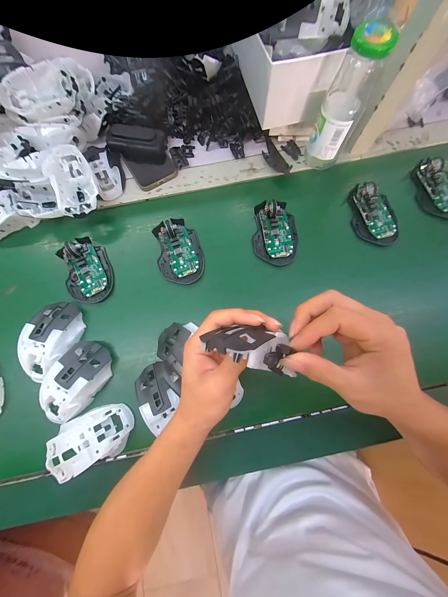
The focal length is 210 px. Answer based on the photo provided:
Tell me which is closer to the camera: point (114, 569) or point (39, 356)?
point (114, 569)

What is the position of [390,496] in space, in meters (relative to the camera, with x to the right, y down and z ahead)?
(0.367, 0.436, 0.470)

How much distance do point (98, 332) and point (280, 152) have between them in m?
0.453

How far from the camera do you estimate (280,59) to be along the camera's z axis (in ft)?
0.945

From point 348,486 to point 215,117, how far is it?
693mm

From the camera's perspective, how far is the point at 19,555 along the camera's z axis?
0.678 m

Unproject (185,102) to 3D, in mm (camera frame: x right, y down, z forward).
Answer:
(-71, -359, 391)

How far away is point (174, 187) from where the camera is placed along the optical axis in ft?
1.296

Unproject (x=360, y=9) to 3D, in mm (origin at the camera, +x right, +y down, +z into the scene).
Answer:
(177, -375, 278)

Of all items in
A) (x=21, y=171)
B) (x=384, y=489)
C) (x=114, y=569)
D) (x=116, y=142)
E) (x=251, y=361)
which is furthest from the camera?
(x=384, y=489)

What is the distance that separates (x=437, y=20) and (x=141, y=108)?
42.3 centimetres

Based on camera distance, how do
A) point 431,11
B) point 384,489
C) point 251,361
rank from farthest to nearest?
point 384,489, point 431,11, point 251,361

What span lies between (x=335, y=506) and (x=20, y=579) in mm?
992

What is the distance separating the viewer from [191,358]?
0.691ft

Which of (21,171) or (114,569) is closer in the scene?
(114,569)

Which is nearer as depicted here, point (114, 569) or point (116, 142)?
point (114, 569)

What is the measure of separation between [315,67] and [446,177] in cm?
29.5

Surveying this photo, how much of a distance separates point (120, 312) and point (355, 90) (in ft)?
1.597

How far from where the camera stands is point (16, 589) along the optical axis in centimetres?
61.2

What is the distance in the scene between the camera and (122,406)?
304 mm

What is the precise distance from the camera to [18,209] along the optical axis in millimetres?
340

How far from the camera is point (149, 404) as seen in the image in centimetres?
27.8

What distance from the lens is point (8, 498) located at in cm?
28.7
